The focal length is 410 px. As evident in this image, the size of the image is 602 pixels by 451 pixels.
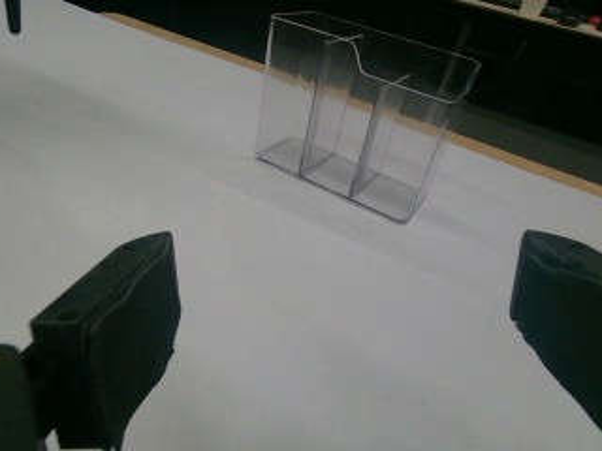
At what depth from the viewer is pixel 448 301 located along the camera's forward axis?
0.225m

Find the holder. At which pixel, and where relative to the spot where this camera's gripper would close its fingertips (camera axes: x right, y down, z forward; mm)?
(362, 113), offset (27, -76, 142)

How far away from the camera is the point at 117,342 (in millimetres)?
67

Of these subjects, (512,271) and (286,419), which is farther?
(512,271)

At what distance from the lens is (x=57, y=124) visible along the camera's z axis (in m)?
0.303

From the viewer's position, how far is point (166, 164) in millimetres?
288

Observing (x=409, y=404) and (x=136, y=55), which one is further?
(x=136, y=55)

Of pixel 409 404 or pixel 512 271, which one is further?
pixel 512 271

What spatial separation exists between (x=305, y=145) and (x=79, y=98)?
20.7 cm

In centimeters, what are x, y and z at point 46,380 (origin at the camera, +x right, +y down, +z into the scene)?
(-3.7, 2.3, 6.0)

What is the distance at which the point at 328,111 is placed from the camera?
26.7 centimetres

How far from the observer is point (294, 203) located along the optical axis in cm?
27.7

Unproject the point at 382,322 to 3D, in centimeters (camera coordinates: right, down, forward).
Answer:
(4.1, 4.8, 20.4)

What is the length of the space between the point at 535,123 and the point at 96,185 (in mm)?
1750

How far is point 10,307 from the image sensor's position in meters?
0.171

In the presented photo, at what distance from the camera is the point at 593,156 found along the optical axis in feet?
4.908

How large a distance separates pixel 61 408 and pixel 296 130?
246 mm

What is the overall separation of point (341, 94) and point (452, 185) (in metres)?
0.146
